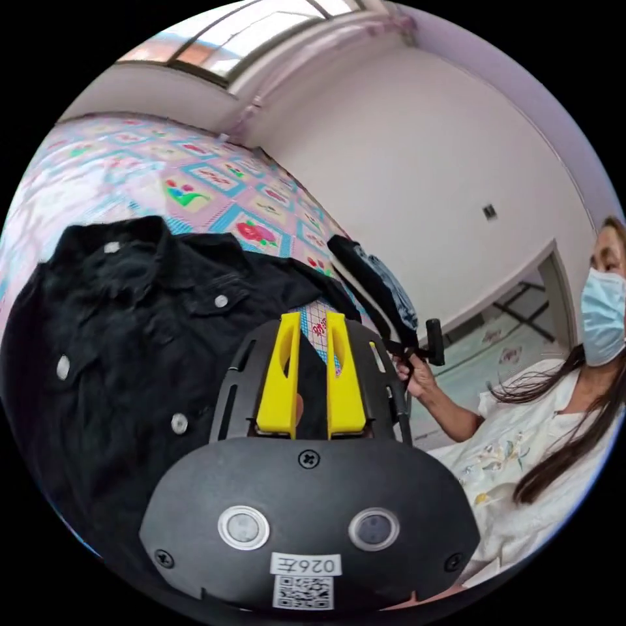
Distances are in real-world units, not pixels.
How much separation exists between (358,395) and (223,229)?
27.2cm

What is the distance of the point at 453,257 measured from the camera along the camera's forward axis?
39.20 inches

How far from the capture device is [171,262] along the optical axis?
136 millimetres

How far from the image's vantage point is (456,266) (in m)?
1.00

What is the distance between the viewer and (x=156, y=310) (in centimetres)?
10.9

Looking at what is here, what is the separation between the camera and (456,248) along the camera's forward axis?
0.96 metres

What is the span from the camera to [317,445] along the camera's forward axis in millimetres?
49

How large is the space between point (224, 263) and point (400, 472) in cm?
23.3

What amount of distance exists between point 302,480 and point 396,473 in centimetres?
2.8

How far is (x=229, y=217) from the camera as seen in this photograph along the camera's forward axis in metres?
0.26

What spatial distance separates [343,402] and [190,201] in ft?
1.05

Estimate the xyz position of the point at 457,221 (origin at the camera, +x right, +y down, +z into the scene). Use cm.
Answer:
(94.1, -64.5, 89.9)

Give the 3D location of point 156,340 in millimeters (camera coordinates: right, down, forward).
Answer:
(-114, 16, 100)

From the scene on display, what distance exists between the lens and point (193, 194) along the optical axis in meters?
0.21

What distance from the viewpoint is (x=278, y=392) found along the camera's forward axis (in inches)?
2.83

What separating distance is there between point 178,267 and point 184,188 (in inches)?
7.72

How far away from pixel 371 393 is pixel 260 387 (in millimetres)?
48

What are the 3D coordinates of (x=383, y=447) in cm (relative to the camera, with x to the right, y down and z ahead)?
(2.1, 4.1, 4.7)
